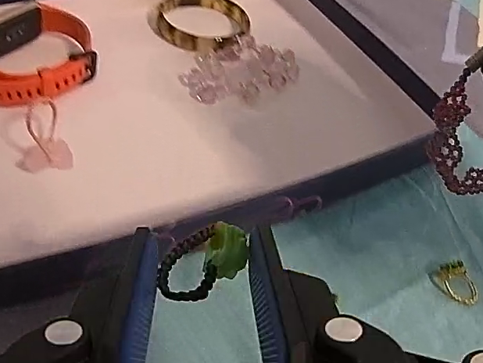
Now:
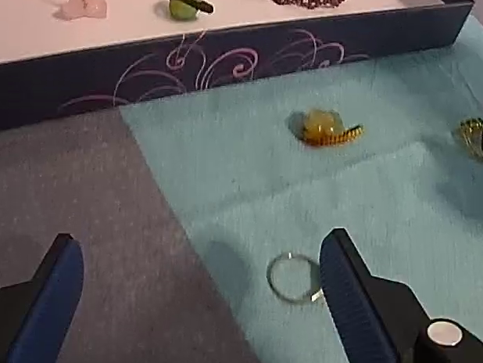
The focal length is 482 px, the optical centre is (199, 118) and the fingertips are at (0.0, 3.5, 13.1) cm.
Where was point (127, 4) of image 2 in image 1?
[92, 147]
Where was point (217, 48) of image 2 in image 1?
[186, 230]
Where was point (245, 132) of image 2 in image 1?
[217, 310]
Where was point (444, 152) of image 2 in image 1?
[421, 300]
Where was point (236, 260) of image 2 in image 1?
out of view
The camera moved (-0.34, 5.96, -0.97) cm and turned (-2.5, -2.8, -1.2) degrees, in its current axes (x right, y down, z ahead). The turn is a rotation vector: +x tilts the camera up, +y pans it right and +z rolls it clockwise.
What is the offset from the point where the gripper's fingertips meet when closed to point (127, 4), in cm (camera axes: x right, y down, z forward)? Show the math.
Match in image 1: (92, 147)
Lens distortion: small
Without the rotation = (92, 147) rotated by (2.5, 2.8, 1.2) degrees = (116, 124)
Parallax in y = 124 − 4 = 120 px
Pixels from centre = 124 − 118 = 6 px
Depth = (focal length × move down − pixels from centre × move ahead) / parallax = (482 × 5.96 − 6 × (-0.97)) / 120 = (2872.72 − (-5.82)) / 120 = 2878.54 / 120 = 24.0 cm
Right of the camera ≈ -3.7 cm
Down from the camera ≈ -5.8 cm
From the fingertips = (right, down, depth) − fingertips = (-3.7, -5.8, 24.0) − (0.0, 3.5, 13.1) = (-3.7, -9.3, 10.9) cm
Would closing now pinch that exact spot? no
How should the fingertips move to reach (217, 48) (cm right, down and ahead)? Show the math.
Match in image 1: (186, 230)
Lens distortion: small
Without the rotation = (186, 230) rotated by (2.5, 2.8, 1.2) degrees = (207, 208)
Parallax in y = 208 − 48 = 160 px
Pixels from centre = 208 − 118 = 90 px
Depth = (focal length × move down − pixels from centre × move ahead) / parallax = (482 × 5.96 − 90 × (-0.97)) / 160 = (2872.72 − (-87.3)) / 160 = 2960.02 / 160 = 18.5 cm
Right of the camera = (x − centre x) × depth / focal length = (217 − 199) × 18.5 / 482 = 0.7 cm
Down from the camera = (y − centre y) × depth / focal length = (48 − 118) × 18.5 / 482 = -2.7 cm
From the fingertips = (right, down, depth) − fingertips = (0.7, -2.7, 18.5) − (0.0, 3.5, 13.1) = (0.7, -6.2, 5.4) cm
Would closing now pinch that exact spot? no
